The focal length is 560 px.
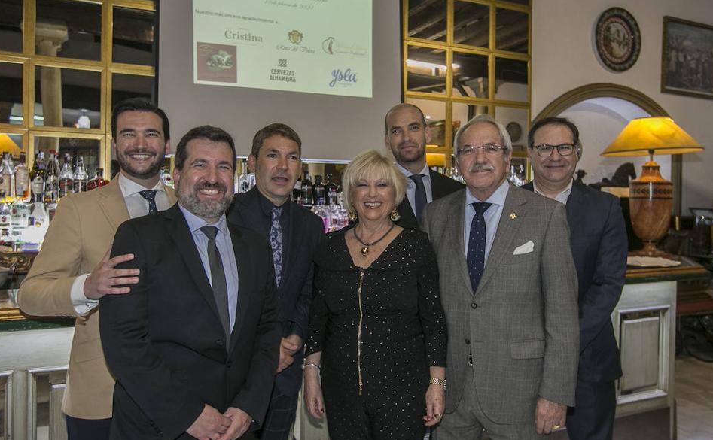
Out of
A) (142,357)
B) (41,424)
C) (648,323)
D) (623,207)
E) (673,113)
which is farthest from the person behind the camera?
(673,113)

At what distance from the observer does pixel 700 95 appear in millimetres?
6171

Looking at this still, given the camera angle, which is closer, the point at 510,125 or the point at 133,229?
the point at 133,229

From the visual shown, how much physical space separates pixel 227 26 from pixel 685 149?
3586 mm

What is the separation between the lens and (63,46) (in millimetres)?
3855

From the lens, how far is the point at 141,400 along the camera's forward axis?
138 cm

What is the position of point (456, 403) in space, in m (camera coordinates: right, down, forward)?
(0.33, 0.61, 1.85)

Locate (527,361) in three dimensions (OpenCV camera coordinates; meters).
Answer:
(0.54, 0.45, 1.76)

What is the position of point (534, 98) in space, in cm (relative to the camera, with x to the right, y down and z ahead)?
(168, -114, 528)

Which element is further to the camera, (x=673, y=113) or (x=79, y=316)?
(x=673, y=113)

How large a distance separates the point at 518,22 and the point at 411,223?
3750 mm

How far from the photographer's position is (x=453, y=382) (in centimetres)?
186

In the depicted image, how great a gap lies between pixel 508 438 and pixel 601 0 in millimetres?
5152

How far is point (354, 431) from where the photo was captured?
179 cm

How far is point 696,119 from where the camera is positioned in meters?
6.17

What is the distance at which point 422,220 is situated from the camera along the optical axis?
2.10m

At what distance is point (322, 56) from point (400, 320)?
2944 mm

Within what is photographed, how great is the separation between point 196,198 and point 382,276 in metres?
0.63

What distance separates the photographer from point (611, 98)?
5703mm

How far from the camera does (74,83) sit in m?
3.89

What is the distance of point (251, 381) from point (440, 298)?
68 centimetres

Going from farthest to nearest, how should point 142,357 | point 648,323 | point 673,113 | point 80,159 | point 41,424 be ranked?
point 673,113
point 80,159
point 648,323
point 41,424
point 142,357

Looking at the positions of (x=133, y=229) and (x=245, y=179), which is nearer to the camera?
(x=133, y=229)
